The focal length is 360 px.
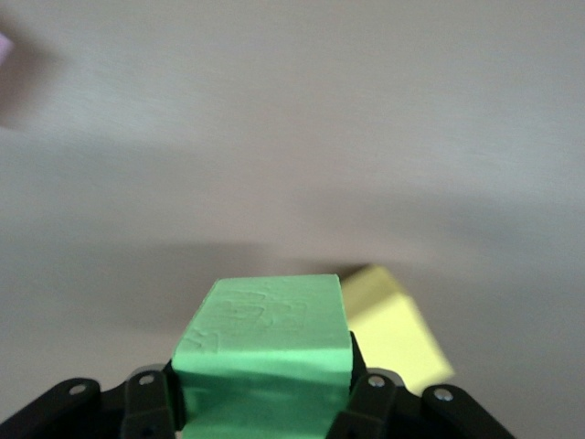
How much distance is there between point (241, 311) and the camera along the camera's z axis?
13.6 cm

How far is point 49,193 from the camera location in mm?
243

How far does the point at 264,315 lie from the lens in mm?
132

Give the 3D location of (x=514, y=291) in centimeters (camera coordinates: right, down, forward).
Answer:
(16.2, 5.0, 26.1)

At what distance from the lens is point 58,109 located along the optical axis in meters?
0.233

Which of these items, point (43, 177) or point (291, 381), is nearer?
point (291, 381)

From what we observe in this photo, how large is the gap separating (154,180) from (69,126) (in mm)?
66

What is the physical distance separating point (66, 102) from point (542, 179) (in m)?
0.329

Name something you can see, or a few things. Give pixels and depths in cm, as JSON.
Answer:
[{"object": "green block", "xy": [264, 351], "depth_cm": 11.2}]

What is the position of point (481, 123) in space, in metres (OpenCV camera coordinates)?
(0.126, -0.067, 0.239)

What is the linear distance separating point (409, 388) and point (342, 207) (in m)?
0.121

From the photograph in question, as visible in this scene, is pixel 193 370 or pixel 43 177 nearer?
pixel 193 370

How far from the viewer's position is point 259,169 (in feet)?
0.795

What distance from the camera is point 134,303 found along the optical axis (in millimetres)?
259

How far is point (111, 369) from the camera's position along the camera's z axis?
10.56 inches

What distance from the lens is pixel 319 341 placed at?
115mm

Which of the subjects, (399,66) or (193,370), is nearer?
(193,370)

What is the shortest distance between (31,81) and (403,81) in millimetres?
244
